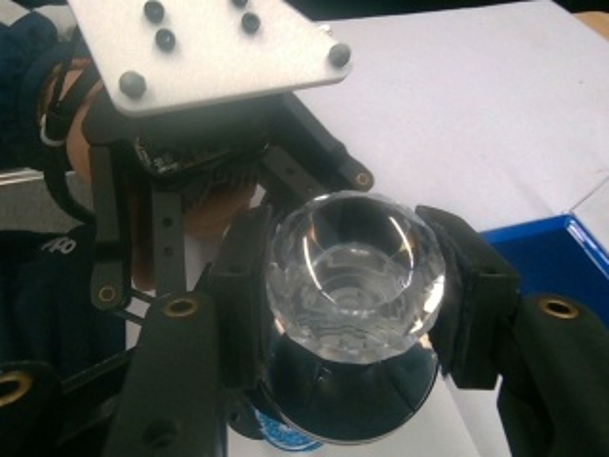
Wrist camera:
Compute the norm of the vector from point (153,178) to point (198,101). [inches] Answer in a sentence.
Between point (153,178) and point (198,101), the distance is 2.2 in.
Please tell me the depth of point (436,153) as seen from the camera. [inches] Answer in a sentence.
Point (436,153) sits 12.5 in from the camera.
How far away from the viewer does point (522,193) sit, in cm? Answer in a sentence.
In this image, the depth of point (522,193) is roughly 29.3 cm.
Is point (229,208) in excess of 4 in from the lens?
Yes.
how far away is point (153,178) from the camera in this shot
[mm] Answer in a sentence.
Along the camera's viewing axis, point (153,178) is 146 mm out.
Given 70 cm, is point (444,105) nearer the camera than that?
Yes.
